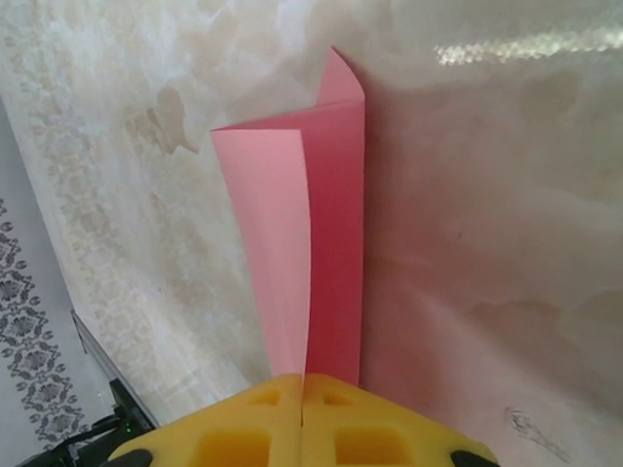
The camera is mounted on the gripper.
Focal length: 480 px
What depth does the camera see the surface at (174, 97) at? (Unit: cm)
about 17.8 cm
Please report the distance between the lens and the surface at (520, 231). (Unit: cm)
about 8.5 cm
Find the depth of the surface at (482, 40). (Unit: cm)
about 7.8 cm
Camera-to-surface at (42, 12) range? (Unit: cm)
about 28.5 cm
